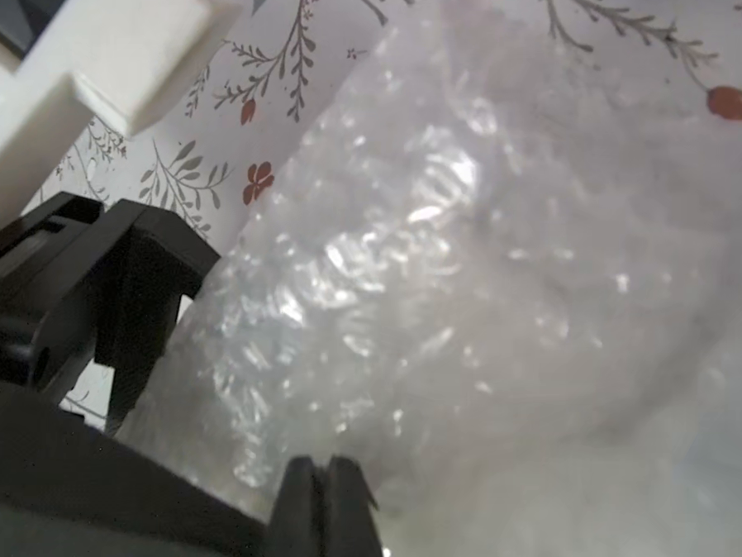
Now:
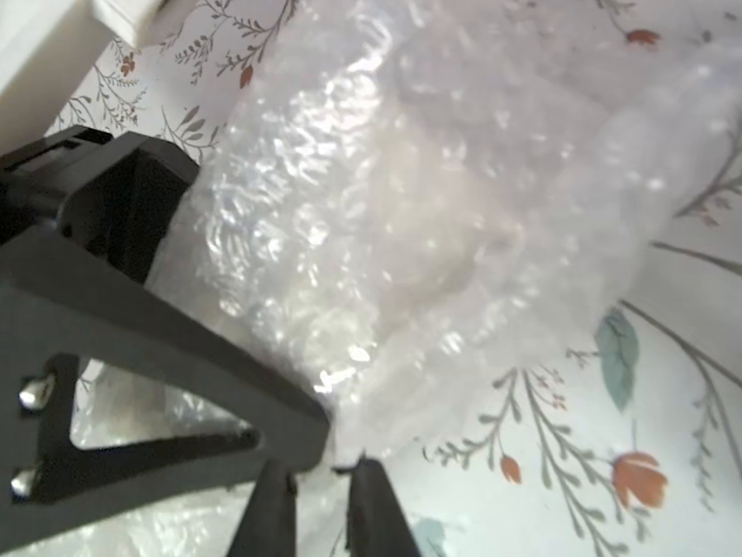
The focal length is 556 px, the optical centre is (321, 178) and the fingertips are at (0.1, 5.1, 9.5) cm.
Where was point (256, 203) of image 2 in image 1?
[280, 360]
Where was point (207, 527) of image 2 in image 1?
out of view
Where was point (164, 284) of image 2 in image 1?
[161, 434]
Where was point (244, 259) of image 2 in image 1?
[265, 419]
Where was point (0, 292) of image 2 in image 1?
out of view
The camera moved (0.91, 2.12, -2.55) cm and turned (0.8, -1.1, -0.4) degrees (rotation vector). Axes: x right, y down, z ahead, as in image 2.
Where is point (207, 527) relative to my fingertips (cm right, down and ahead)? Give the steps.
In image 1: out of view, so can't triangulate
Estimated depth ≈ 14.0 cm
Right of the camera ≈ -2.9 cm
Down from the camera ≈ 8.2 cm
Offset = (right, down, depth) - fingertips = (-2.9, 8.2, 14.0) - (0.1, 5.1, 9.5) = (-3.0, 3.1, 4.5) cm
Between the fingers? no
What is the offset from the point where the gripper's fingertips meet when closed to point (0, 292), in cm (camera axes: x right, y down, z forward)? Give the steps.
In image 1: out of view, so can't triangulate
Estimated depth ≈ 10.3 cm
Right of the camera = (x - centre x) · depth / focal length = (0 - 321) · 10.3 / 556 = -5.9 cm
Down from the camera = (y - centre y) · depth / focal length = (292 - 178) · 10.3 / 556 = 2.1 cm
Offset = (right, down, depth) - fingertips = (-5.9, 2.1, 10.3) - (0.1, 5.1, 9.5) = (-6.0, -3.0, 0.8) cm
Between the fingers? no
